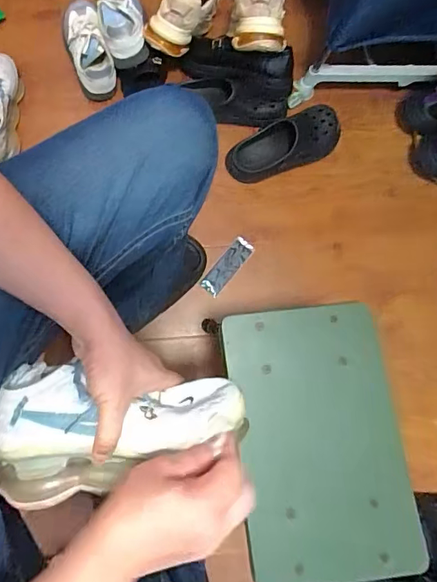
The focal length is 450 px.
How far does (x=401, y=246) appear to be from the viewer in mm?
910

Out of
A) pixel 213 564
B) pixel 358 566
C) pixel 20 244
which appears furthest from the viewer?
pixel 213 564

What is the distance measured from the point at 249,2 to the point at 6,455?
770mm

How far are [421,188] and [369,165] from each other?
117mm

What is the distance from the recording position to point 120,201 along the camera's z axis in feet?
1.364

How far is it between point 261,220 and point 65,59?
1.877 feet

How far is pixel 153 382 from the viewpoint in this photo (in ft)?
1.592

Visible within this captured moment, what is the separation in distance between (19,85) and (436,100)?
845 mm

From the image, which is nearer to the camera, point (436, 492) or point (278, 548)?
point (278, 548)

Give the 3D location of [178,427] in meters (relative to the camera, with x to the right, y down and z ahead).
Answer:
(-0.044, 0.123, 0.472)

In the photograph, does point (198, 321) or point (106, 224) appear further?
point (198, 321)

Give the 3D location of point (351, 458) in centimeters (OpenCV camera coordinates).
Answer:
(15.4, 18.7, 62.3)

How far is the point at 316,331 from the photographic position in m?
0.632

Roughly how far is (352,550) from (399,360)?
14.95 inches

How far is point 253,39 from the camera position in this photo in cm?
74.3

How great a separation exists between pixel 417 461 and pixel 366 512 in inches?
12.94

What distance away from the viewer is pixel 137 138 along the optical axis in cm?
41.0

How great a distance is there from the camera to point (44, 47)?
900mm

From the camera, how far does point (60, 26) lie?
0.885m

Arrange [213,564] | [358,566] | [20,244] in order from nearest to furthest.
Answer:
[20,244]
[358,566]
[213,564]

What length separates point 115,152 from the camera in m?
0.407

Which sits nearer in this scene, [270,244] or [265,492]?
[265,492]

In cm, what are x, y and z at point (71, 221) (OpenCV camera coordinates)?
(-14.3, -7.1, 41.2)
